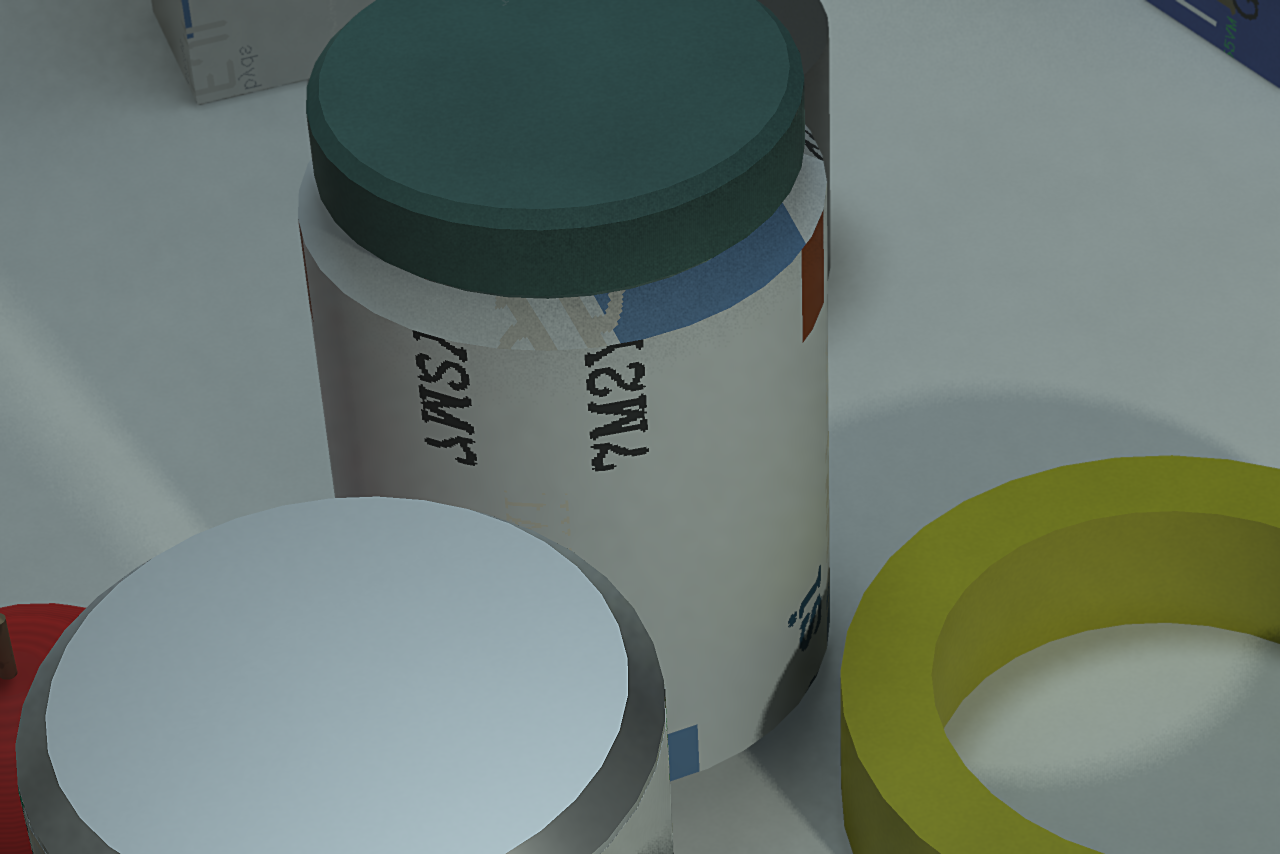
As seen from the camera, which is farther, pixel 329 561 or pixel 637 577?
pixel 637 577

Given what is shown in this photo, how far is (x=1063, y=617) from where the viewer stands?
535 mm

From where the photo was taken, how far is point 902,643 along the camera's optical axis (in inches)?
19.85

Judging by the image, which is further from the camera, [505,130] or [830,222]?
[830,222]

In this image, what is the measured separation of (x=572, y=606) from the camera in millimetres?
387

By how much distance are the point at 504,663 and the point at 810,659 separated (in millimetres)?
147

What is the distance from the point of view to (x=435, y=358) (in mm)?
459

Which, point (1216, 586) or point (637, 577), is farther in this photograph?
point (1216, 586)

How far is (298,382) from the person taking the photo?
59.7cm

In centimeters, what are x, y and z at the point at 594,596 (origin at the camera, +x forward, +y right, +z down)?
(38.8, -0.5, 2.0)

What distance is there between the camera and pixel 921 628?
19.94 inches

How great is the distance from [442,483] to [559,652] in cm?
9.7

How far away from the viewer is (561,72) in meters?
0.47

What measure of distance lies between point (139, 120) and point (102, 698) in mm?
302

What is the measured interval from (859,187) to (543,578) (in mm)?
259

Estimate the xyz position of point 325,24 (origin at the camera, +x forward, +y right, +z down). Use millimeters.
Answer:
(665, -63, -80)

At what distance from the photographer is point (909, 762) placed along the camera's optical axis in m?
0.48
